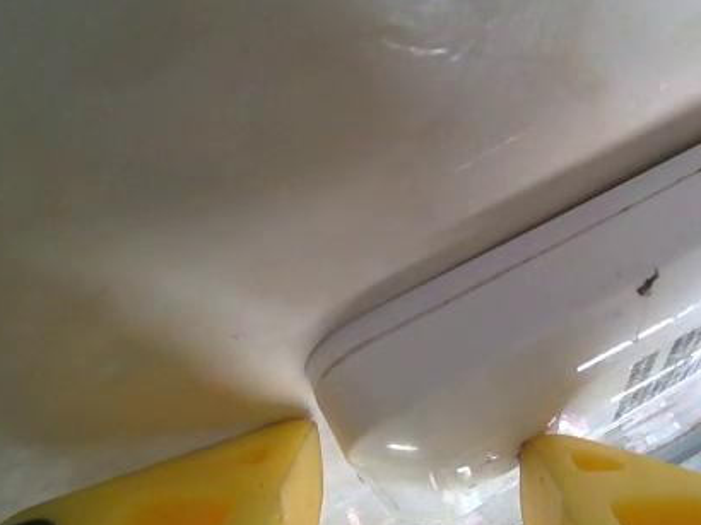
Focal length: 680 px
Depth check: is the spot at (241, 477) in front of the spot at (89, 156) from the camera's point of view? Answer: no
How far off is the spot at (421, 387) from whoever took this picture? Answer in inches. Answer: 2.9 in
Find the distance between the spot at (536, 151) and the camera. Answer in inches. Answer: 2.7 in
